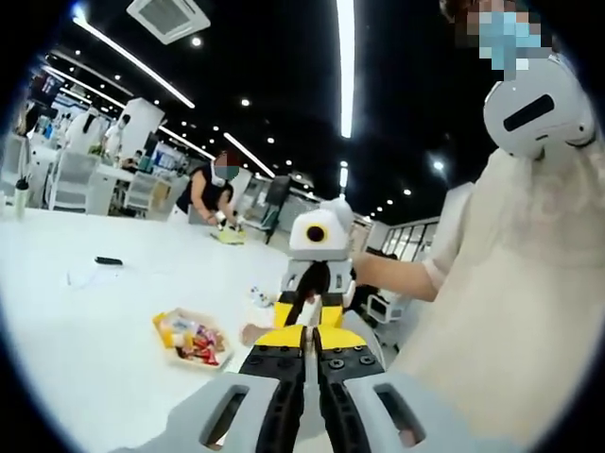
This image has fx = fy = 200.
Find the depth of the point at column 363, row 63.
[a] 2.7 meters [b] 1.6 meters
b
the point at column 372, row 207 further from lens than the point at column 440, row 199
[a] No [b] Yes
b
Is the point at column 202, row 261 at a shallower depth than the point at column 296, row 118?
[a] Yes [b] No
a
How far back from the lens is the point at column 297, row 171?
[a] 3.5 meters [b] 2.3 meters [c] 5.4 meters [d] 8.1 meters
c
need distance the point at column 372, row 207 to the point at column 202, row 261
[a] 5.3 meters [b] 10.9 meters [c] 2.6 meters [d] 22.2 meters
a
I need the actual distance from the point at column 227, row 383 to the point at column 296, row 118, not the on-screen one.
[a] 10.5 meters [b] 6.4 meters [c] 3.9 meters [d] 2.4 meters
c
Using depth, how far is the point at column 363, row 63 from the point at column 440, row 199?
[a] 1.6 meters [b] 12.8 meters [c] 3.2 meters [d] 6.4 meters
c
